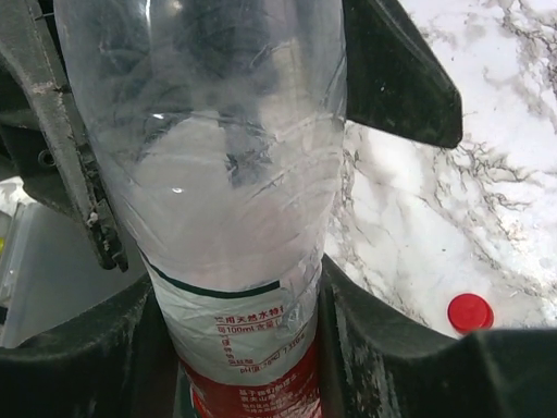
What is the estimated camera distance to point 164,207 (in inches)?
2.81

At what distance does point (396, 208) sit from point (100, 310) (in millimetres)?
364

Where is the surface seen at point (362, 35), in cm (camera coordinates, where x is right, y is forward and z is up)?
(2.3, 11.8, 4.8)

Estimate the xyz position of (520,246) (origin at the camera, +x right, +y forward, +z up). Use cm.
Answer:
(19.4, 34.5, -3.0)

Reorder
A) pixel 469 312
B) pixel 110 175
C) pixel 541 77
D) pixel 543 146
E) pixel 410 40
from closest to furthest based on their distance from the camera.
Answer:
pixel 110 175
pixel 410 40
pixel 469 312
pixel 543 146
pixel 541 77

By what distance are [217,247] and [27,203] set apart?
0.980 m

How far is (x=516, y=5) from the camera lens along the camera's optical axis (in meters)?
0.461

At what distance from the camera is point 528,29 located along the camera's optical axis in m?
0.438

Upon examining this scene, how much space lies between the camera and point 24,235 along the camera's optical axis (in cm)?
83.5

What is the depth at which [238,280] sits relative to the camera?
8.1cm

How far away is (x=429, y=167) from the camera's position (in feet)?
1.393

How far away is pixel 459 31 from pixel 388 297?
0.320 metres

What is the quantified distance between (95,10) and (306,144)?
38 millimetres

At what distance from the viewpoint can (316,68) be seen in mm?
71

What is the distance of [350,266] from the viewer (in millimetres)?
417

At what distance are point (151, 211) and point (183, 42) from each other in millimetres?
29

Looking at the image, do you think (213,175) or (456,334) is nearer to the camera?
(213,175)

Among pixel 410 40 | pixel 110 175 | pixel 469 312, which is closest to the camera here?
pixel 110 175

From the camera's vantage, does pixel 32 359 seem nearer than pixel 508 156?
Yes

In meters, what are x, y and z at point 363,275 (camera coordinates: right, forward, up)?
(0.080, 0.405, -0.063)

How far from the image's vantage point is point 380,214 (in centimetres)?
42.8

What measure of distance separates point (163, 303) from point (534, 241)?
1.108ft
